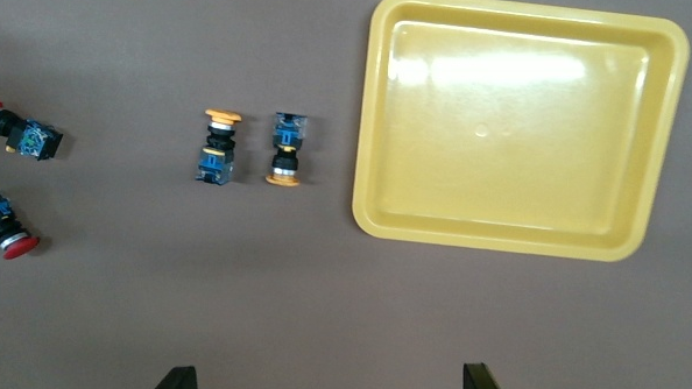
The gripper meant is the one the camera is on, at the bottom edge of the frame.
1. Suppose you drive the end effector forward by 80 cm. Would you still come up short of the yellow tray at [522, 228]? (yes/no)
No.
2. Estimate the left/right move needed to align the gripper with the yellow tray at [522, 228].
Around 20.6 cm right.
